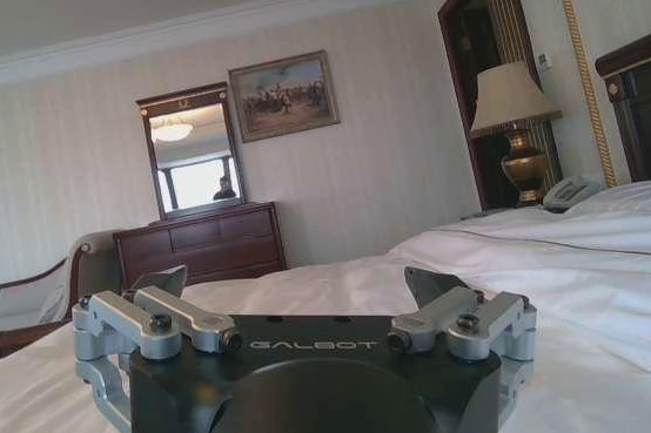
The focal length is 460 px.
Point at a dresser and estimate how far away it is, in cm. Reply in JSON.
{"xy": [227, 243], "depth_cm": 305.5}
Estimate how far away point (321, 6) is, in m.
3.588
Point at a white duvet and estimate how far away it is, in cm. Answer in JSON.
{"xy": [584, 265], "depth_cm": 66.4}
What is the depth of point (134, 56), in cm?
362.1
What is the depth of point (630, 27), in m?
1.689
